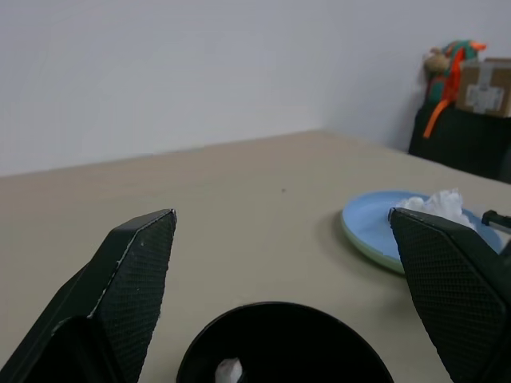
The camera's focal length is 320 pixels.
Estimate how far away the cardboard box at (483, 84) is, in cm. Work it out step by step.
True size ~ 14.3 cm
Endpoints: (483, 61), (483, 113)
Apparent size = 113 - 61 = 52 px
Distance from the camera = focal length * true size / apparent size = 320 * 14.3 / 52 = 88.0 cm
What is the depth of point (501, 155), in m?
0.898
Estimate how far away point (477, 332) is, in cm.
6.3
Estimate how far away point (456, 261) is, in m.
0.069
